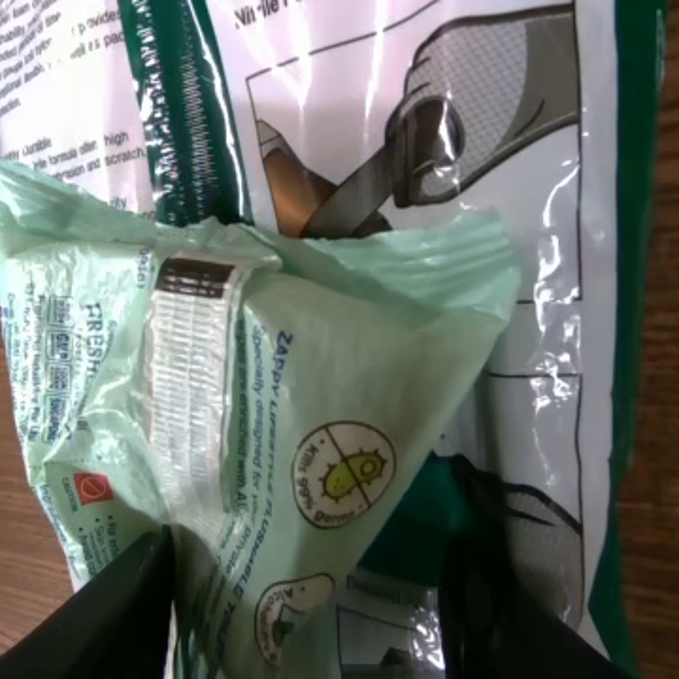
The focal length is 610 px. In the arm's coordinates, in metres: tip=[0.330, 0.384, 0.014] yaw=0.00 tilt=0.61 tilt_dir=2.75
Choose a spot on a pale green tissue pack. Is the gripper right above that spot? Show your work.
Pale green tissue pack: pixel (244, 364)
Going straight down, the gripper lands at: (305, 562)
Error right in the image: about 0.002 m
Error up in the image: about 0.036 m
Image right, in the arm's axes = (cos(yaw), sin(yaw)) = (cos(0.00), sin(0.00)) = (1.000, 0.000)
Image up, in the arm's axes = (-sin(yaw), cos(yaw)) = (0.000, 1.000)
Move = error right * image right + error up * image up = 0.002 * (1.000, 0.000) + 0.036 * (0.000, 1.000) = (0.002, 0.036) m
New position = tip + move = (0.330, 0.384) + (0.002, 0.036) = (0.332, 0.420) m
Length of the move = sqrt(0.002^2 + 0.036^2) = 0.036 m
Lined up (within 0.02 m)? 0.036 >= 0.02, so no
